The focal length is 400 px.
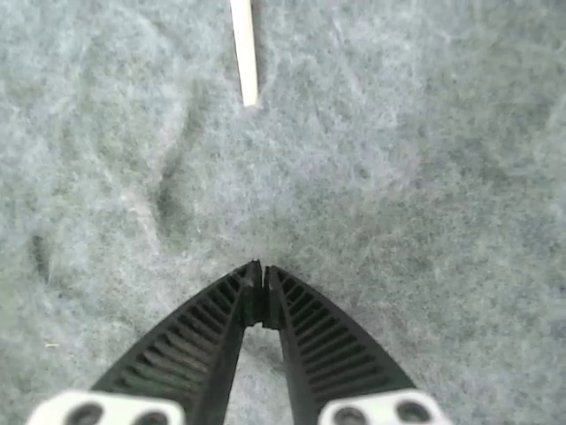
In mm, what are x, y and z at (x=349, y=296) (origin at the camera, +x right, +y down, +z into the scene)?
(18, 26, 126)

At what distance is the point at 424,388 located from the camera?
0.127 m

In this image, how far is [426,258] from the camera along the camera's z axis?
0.123m

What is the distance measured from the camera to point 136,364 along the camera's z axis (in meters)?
0.082

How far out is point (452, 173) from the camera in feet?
0.395

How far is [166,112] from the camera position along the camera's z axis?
125 mm

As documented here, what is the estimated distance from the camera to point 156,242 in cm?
12.9

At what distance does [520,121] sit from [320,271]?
7.4 centimetres

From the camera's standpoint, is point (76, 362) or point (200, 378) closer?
point (200, 378)

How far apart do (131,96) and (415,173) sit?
91mm

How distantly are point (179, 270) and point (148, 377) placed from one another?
5.2 cm

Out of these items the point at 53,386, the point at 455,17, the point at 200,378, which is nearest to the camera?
the point at 200,378

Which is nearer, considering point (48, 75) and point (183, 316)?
point (183, 316)

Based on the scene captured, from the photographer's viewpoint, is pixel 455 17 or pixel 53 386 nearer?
pixel 455 17

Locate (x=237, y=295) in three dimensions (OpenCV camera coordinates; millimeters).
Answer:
(-15, 22, 108)

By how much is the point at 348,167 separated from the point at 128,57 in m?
0.076

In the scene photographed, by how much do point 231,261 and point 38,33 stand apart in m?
0.095

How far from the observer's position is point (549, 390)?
124 millimetres

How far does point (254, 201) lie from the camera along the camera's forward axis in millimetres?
125

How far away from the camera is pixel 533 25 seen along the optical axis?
0.114 meters

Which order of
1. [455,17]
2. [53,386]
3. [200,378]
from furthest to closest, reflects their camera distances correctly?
[53,386] > [455,17] > [200,378]

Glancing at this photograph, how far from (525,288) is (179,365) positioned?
102 millimetres

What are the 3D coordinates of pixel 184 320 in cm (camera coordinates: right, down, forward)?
(-2.6, 2.6, 9.7)
